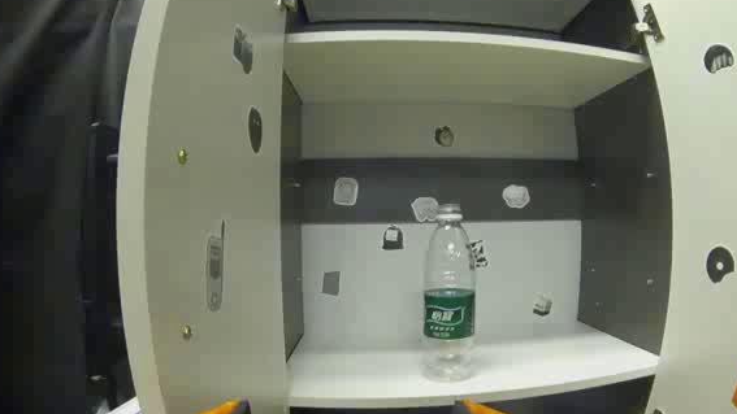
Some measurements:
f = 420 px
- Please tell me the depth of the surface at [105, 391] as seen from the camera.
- 24.9in from the camera.
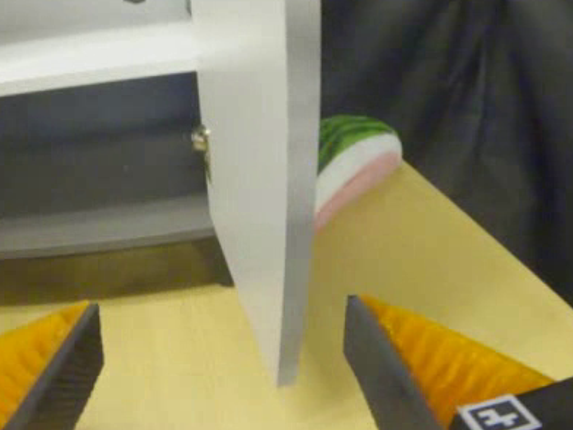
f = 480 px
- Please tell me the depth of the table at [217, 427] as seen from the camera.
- 18.2in from the camera.
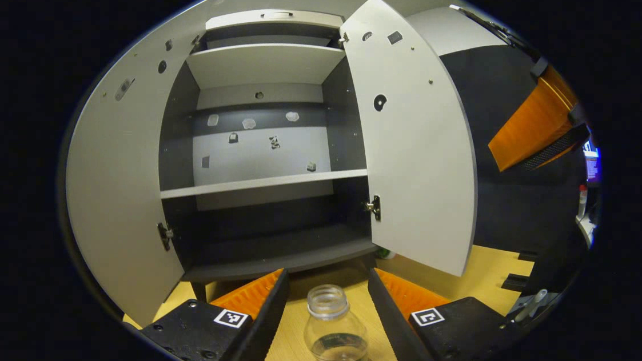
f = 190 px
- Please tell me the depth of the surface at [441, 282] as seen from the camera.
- 13.5in from the camera.
